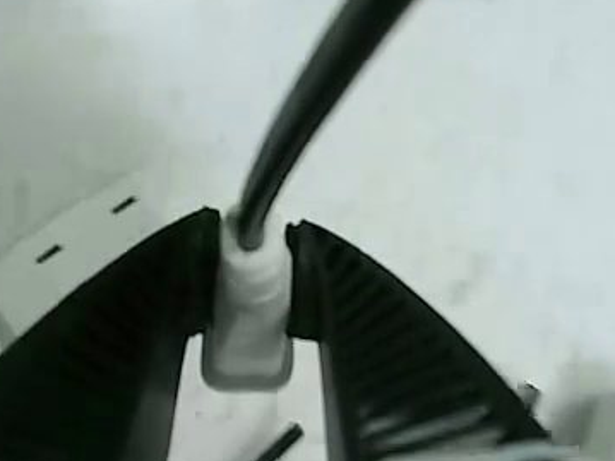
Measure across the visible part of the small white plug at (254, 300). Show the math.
Real size: about 1.2 cm
Edge pixels: (214, 300), (290, 300)
Size in the image = 290 - 214 = 76 px
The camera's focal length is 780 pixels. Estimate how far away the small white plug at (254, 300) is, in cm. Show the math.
Distance from the camera = focal length * real size / size in the image = 780 * 1.2 / 76 = 12.3 cm
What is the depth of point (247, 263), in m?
0.120
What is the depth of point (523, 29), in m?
0.242
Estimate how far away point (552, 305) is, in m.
0.214
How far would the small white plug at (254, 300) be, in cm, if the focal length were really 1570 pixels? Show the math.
Distance from the camera = focal length * real size / size in the image = 1570 * 1.2 / 76 = 24.8 cm
